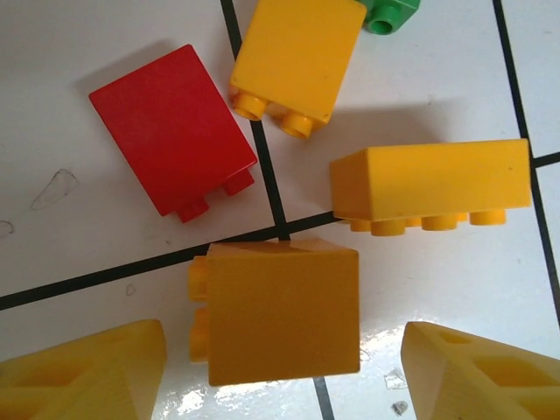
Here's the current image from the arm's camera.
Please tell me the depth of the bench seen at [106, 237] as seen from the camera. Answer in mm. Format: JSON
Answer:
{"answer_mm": 107}
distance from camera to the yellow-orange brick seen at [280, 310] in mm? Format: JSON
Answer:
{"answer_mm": 84}
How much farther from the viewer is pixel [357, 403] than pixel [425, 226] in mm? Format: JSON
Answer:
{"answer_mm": 23}
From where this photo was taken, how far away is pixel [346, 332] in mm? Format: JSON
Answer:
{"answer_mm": 87}
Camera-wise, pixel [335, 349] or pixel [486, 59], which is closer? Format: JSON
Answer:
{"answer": "pixel [335, 349]"}
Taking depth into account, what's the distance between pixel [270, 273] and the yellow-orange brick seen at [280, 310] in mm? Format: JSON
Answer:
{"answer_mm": 9}
